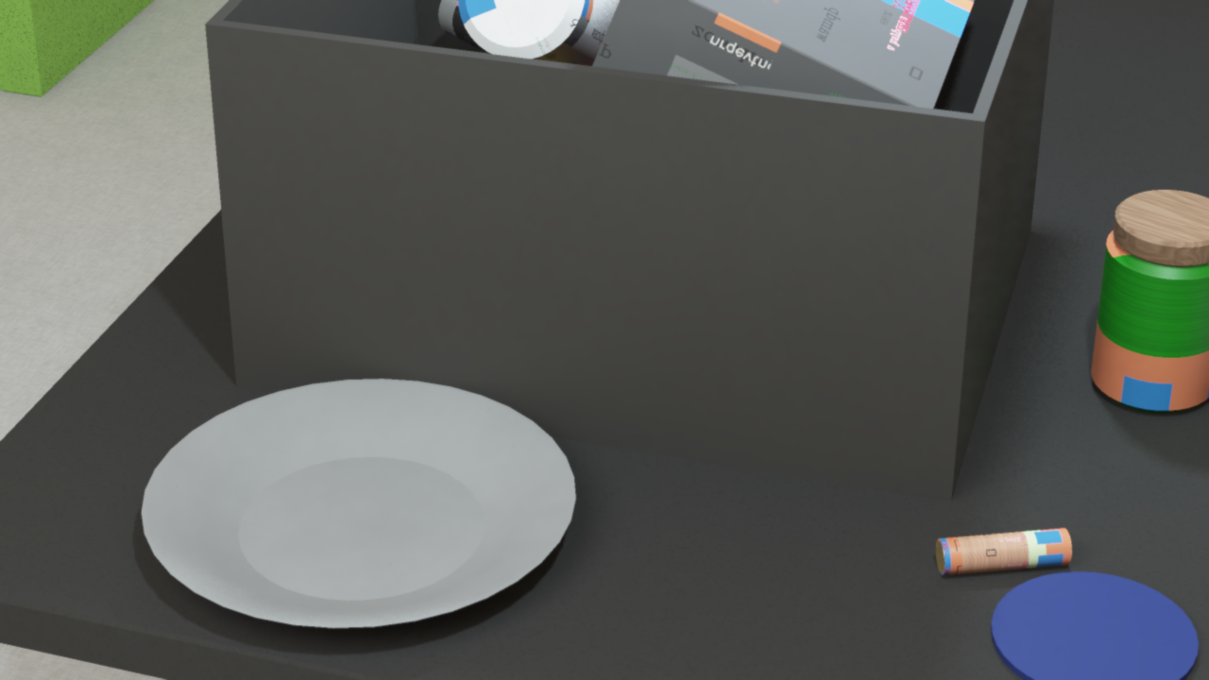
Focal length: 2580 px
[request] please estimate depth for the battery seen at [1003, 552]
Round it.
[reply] 128 centimetres
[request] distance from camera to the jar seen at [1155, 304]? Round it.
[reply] 137 centimetres
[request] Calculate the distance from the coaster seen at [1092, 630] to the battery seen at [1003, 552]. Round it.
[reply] 6 centimetres
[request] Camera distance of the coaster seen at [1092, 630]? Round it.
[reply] 124 centimetres
